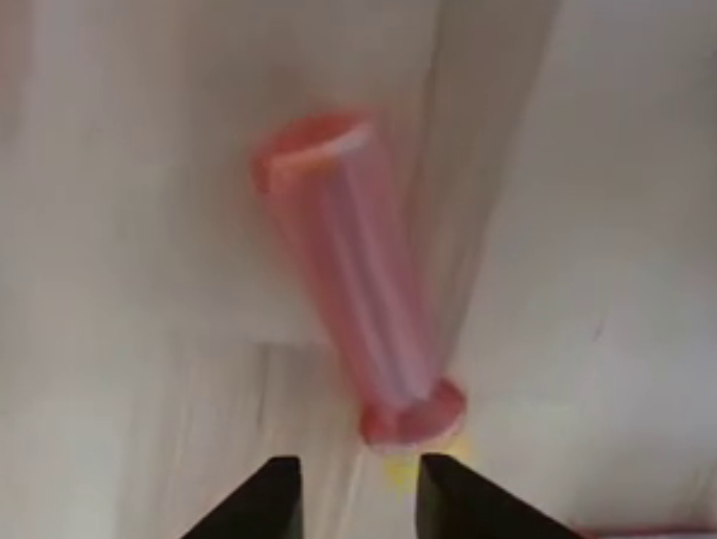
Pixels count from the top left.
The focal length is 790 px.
* **the small pink tube at 359,275_width:** 1.9cm
* **longest extent of the small pink tube at 359,275:** 6.2cm
